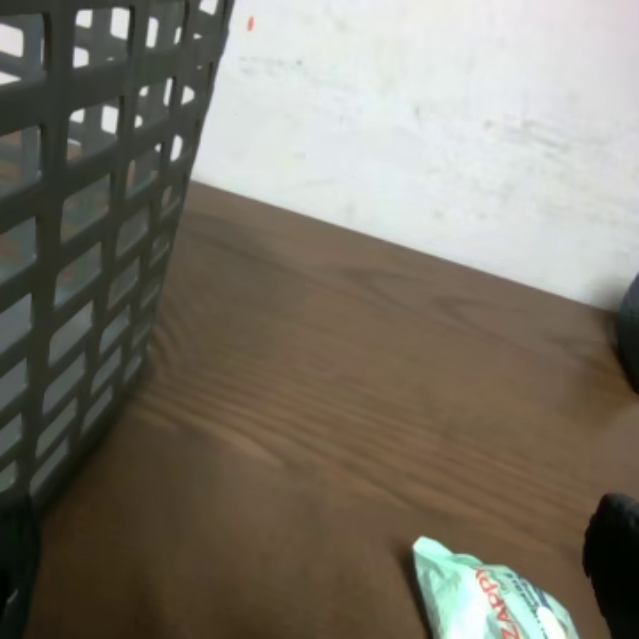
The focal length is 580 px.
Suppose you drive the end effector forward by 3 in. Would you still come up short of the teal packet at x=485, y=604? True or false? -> true
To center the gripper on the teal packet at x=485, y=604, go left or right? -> right
